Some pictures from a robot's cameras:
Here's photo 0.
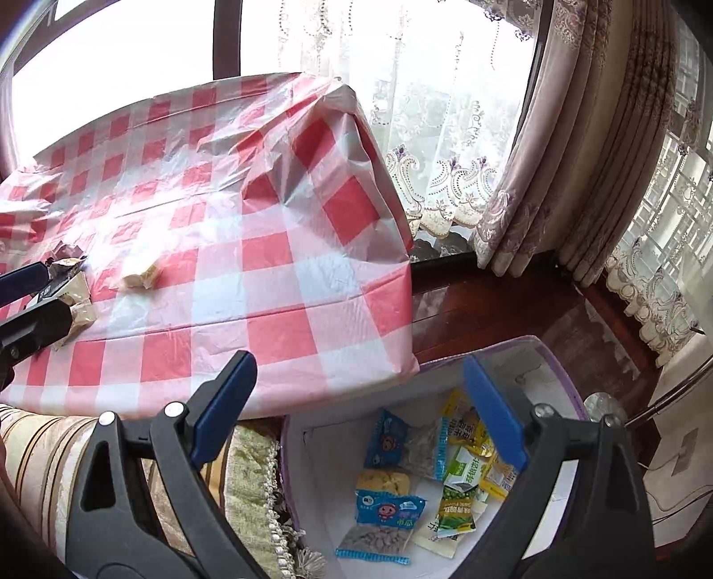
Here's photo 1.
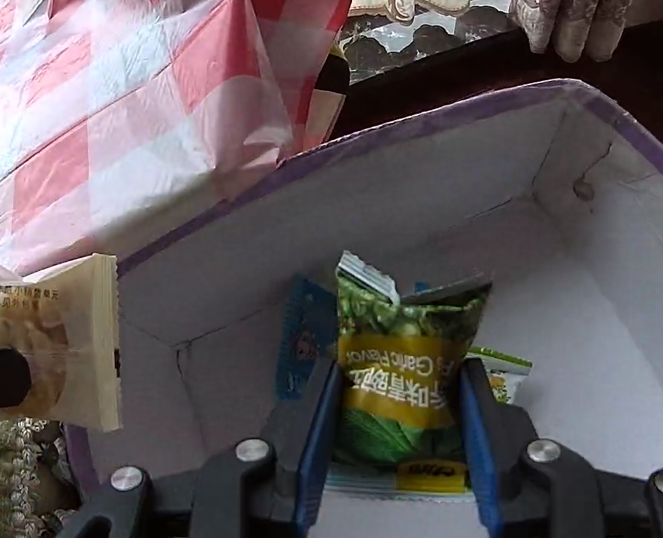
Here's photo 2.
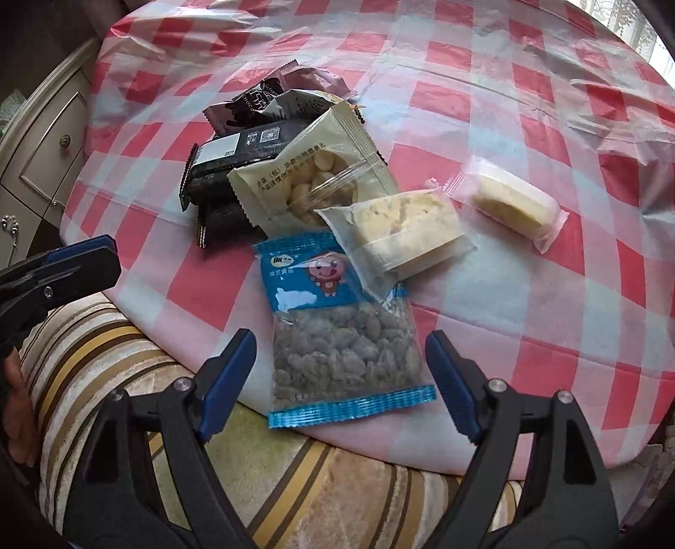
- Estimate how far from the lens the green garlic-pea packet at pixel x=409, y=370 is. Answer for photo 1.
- Roughly 104mm
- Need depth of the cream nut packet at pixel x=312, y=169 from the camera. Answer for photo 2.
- Roughly 128mm
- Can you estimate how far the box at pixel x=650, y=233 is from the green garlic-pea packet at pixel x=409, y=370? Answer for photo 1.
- Roughly 189mm
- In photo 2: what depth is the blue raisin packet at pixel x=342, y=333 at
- Roughly 116mm
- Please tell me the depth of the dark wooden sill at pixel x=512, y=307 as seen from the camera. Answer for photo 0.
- Roughly 1154mm
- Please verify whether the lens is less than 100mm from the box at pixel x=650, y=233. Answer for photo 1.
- Nope
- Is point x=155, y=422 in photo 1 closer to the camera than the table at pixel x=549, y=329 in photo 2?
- Nope
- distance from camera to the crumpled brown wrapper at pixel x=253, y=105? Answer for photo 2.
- Roughly 169mm
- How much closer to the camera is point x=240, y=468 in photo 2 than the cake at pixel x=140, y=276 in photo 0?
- 144mm
